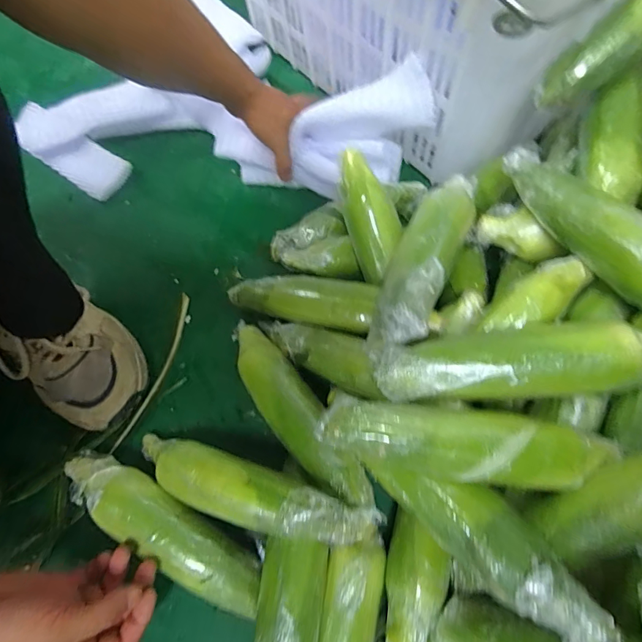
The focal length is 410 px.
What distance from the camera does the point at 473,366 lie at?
1.019 ft

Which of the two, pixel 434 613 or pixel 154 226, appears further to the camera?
pixel 154 226

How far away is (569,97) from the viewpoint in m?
0.392

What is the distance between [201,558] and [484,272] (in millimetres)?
427

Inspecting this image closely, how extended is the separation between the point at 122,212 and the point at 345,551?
20.63 inches

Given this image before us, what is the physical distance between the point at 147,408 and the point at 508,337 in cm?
38.7

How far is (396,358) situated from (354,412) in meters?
0.058

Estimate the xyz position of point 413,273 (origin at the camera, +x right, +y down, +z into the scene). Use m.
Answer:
(0.084, -0.043, 0.373)

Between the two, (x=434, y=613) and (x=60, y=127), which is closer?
(x=434, y=613)

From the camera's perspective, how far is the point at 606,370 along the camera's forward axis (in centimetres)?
30.2

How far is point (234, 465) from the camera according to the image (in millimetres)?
374

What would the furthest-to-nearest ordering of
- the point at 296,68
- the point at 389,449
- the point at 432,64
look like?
the point at 296,68, the point at 432,64, the point at 389,449

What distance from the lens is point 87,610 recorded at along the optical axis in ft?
0.998

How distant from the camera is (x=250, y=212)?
1.928 ft

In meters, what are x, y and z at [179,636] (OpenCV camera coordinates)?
(-0.133, 0.297, 0.387)

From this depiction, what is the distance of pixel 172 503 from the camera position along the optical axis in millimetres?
393

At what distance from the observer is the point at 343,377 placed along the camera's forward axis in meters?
0.402

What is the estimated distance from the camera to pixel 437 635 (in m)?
0.340

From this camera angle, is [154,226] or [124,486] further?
[154,226]

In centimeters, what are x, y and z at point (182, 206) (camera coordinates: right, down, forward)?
(-19.9, -16.4, 59.1)

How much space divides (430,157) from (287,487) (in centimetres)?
52.3

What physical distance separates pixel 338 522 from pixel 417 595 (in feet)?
0.322

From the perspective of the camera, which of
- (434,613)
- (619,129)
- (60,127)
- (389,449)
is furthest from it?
(60,127)
